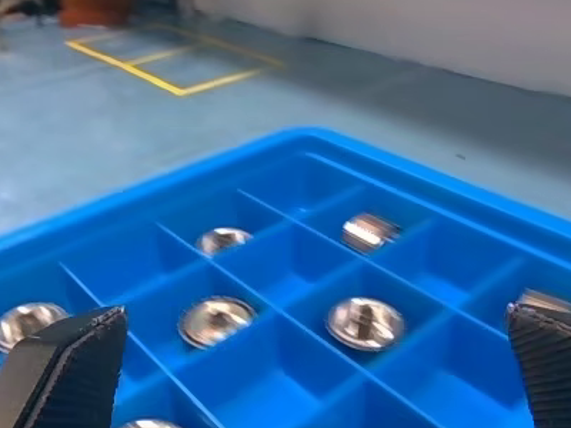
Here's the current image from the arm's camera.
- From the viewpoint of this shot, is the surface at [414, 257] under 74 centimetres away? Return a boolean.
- True
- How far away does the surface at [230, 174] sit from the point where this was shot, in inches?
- Around 13.3 inches.
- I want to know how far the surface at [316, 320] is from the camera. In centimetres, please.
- The camera is 27.1 centimetres from the surface at [316, 320].
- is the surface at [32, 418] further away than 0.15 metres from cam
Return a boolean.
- False
